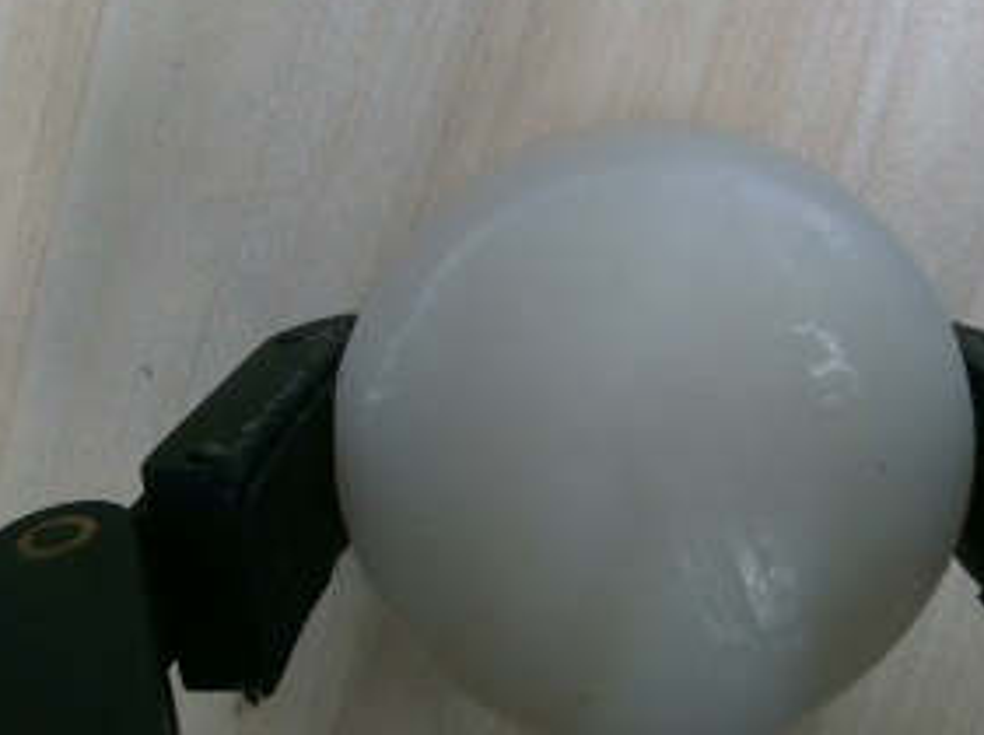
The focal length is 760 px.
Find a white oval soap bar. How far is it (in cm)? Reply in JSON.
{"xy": [653, 397], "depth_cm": 6.7}
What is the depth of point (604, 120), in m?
0.104
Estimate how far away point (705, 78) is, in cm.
10.3
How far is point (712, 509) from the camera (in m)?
0.068
